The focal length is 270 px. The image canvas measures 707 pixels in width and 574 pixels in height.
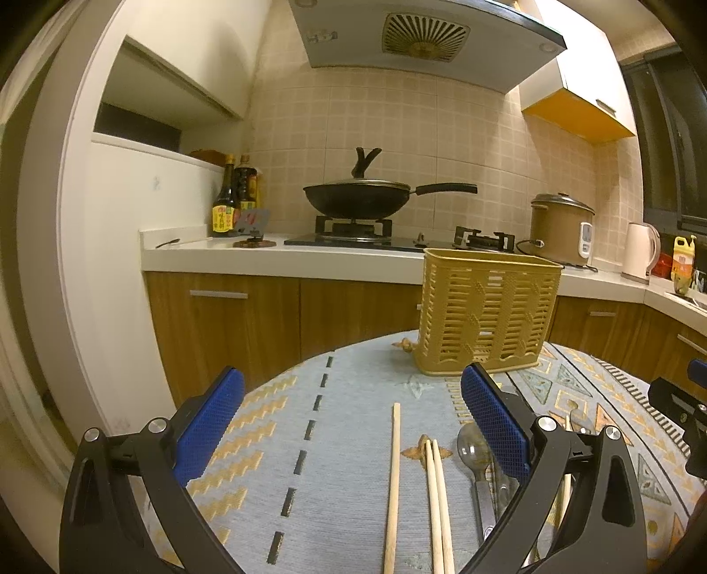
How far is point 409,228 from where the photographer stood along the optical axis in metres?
1.05

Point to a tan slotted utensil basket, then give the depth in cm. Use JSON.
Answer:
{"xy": [486, 314], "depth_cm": 28.7}

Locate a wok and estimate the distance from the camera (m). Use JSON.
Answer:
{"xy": [358, 199], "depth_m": 0.659}

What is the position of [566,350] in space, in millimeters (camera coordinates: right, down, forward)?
(356, 96, 344)

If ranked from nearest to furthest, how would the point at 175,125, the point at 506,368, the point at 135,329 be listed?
the point at 506,368 < the point at 135,329 < the point at 175,125

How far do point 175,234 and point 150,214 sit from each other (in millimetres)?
107

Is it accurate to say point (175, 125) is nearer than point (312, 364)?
No

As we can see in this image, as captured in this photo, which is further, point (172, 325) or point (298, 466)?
point (172, 325)

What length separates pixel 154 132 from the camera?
2.407 feet

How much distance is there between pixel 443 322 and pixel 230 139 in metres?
1.12

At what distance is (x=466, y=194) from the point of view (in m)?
1.00

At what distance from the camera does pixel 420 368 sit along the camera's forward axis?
0.32m

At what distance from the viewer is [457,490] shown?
0.15m

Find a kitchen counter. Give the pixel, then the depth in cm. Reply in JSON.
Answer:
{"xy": [287, 258], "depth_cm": 48.8}

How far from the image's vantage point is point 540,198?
776 millimetres

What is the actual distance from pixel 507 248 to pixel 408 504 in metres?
0.86

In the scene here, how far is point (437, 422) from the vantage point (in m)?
0.23

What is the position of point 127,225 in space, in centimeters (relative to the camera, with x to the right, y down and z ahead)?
(-49.3, -14.7, 42.9)

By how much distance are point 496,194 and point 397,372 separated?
1.02 metres

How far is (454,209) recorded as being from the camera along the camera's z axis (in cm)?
102.2
